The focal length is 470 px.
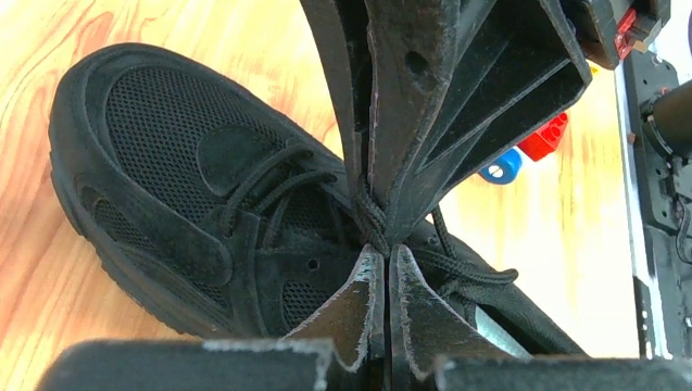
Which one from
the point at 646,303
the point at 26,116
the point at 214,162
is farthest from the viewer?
the point at 646,303

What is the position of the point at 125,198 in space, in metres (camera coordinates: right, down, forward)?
(-0.075, 0.001, 0.170)

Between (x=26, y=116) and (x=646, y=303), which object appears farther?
(x=646, y=303)

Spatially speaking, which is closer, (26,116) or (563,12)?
(563,12)

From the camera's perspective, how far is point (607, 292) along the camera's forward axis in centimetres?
31.6

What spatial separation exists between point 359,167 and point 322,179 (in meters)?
0.04

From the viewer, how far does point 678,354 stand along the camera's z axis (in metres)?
0.32

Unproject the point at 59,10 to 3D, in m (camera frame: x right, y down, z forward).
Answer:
(-0.141, -0.091, 0.246)

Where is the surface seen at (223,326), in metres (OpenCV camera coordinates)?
(-0.045, 0.048, 0.177)

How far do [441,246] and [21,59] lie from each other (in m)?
0.21

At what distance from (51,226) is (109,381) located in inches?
8.08

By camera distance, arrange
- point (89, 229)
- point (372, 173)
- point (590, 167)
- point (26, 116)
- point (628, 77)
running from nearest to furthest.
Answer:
point (372, 173), point (89, 229), point (26, 116), point (590, 167), point (628, 77)

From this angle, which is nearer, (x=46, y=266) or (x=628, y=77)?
(x=46, y=266)

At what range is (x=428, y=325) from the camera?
0.274 ft

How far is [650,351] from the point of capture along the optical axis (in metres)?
0.31

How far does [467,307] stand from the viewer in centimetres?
14.8

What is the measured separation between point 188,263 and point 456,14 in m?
0.13

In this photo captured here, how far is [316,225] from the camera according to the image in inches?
6.75

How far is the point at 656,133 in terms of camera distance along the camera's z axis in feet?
1.26

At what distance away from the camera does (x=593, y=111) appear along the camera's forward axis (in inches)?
15.21

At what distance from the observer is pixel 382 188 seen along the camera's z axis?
12.4 cm

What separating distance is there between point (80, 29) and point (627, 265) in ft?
1.24

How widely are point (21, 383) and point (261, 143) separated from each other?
12.7 cm
